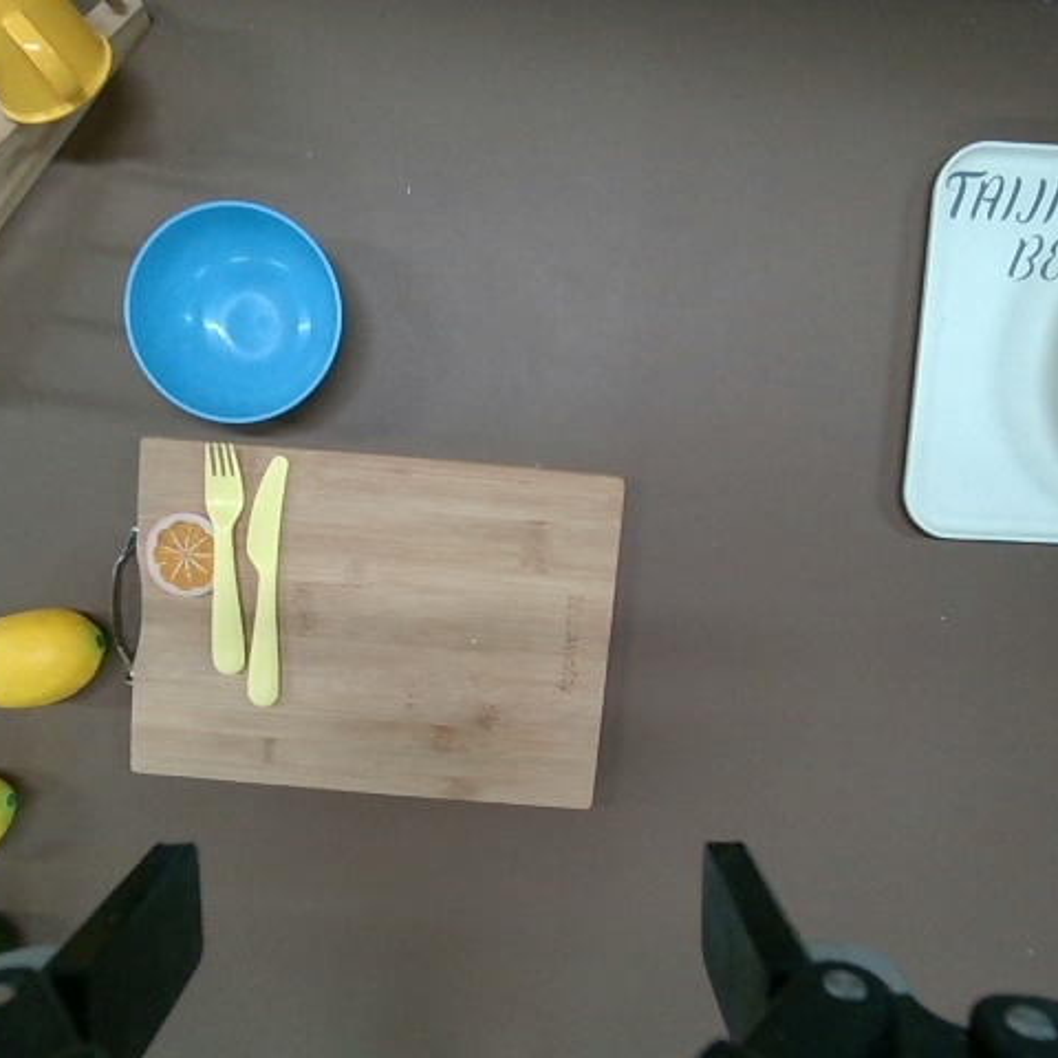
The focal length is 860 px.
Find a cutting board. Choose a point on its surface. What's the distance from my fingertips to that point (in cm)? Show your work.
Where the fingertips would meet: at (454, 861), depth: about 16.4 cm
Cutting board: at (373, 624), depth: about 59.2 cm
Forward = object depth - fingertip depth = 59.2 - 16.4 = 42.8 cm
Right of the fingertips: about -8.2 cm
Down from the fingertips: about -0.2 cm
Straight-line distance = sqrt(forward^2 + right^2 + down^2) = sqrt(42.8^2 + (-8.2)^2 + (-0.2)^2) = 43.6 cm
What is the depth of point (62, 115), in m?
0.504
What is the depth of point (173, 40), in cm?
55.9
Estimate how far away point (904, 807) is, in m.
0.625
